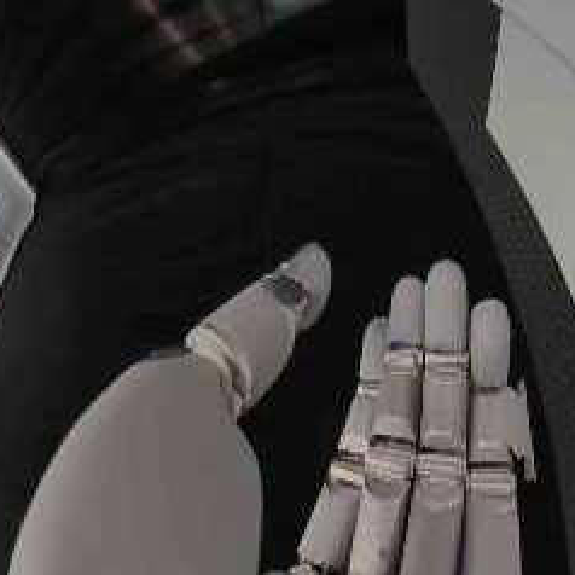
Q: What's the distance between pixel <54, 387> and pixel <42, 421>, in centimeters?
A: 9.2 centimeters
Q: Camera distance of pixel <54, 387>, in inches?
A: 32.6 inches
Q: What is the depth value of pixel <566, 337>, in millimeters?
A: 216 millimeters
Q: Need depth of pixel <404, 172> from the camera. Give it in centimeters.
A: 85.2 centimeters
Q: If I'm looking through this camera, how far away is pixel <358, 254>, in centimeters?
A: 75.8 centimeters
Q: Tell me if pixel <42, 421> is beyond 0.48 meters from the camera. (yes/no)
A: yes
